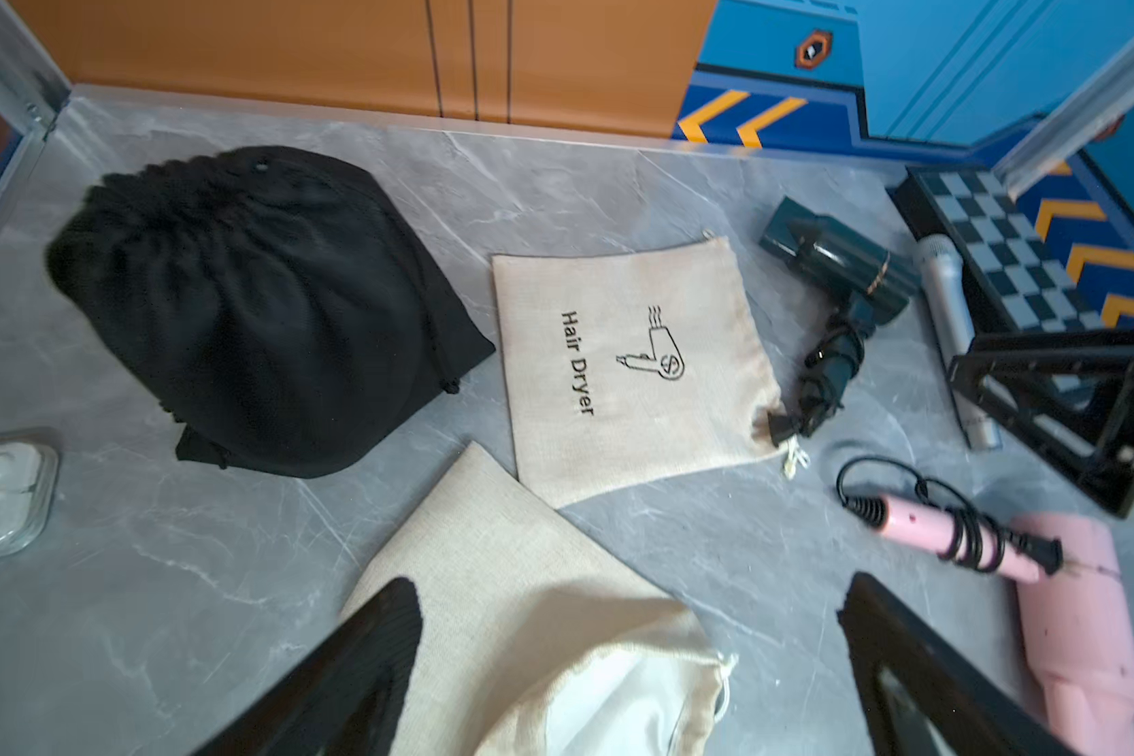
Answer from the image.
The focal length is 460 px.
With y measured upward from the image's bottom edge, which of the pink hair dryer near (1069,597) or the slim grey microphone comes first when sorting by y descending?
the slim grey microphone

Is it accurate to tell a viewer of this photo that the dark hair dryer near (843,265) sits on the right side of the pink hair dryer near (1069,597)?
no

